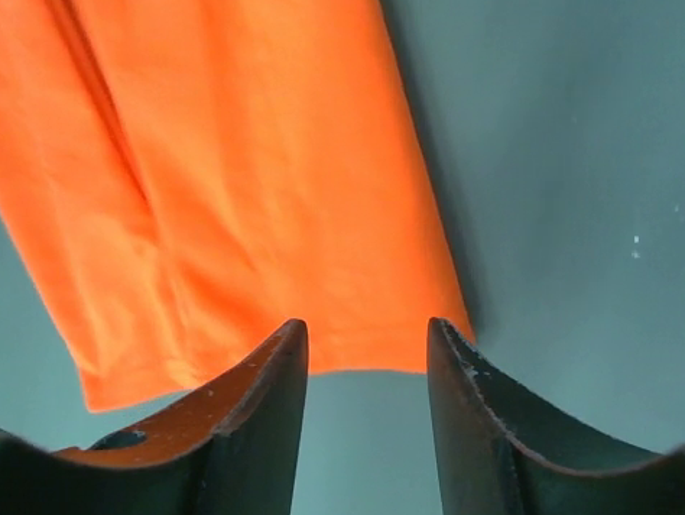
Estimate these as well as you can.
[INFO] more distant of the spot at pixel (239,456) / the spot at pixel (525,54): spot at pixel (525,54)
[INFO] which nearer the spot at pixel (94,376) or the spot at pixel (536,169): spot at pixel (536,169)
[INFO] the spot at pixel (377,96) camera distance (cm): 18.3
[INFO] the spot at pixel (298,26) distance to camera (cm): 18.8
